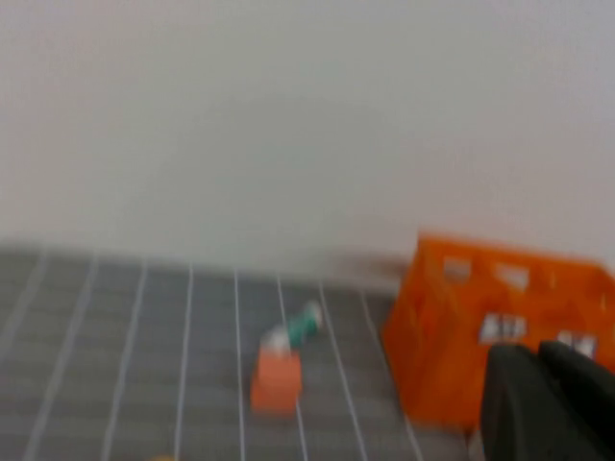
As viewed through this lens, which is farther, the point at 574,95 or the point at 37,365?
the point at 574,95

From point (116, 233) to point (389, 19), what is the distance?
1.149ft

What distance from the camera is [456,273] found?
0.593 metres

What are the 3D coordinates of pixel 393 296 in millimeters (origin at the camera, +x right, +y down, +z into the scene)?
(106, 70, 690)

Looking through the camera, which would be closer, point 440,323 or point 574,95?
point 440,323

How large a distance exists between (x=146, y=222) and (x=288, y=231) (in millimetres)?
152

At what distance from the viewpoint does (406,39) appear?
0.549 metres

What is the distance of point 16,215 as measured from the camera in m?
0.599

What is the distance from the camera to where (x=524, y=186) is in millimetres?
643

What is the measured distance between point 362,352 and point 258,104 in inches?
10.52

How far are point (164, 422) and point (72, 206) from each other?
0.870ft

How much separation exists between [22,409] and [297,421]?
8.20 inches

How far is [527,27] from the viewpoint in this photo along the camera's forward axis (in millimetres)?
555

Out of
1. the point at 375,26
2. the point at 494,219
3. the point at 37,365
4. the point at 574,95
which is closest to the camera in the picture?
the point at 37,365

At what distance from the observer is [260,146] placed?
1.924 ft

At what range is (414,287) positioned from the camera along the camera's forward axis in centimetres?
54.6

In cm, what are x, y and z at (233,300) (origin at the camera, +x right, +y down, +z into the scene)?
(-7.4, 6.6, 61.2)

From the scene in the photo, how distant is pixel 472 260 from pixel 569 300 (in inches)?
3.76

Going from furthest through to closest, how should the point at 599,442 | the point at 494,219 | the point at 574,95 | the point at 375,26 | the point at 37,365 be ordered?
the point at 494,219
the point at 574,95
the point at 375,26
the point at 37,365
the point at 599,442

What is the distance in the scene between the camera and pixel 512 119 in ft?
1.971

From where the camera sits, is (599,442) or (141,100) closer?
(599,442)

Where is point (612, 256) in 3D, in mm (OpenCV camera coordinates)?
(371, 23, 705)

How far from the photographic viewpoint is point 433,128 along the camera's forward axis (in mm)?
596
